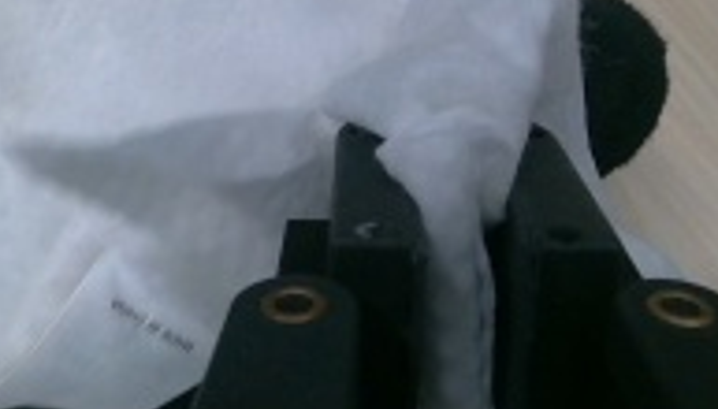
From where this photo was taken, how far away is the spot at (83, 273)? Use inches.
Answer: 3.8
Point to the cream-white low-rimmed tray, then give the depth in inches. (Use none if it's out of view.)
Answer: none
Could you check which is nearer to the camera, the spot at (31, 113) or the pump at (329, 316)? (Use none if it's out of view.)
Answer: none
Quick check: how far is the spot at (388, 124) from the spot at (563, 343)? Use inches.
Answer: 1.3
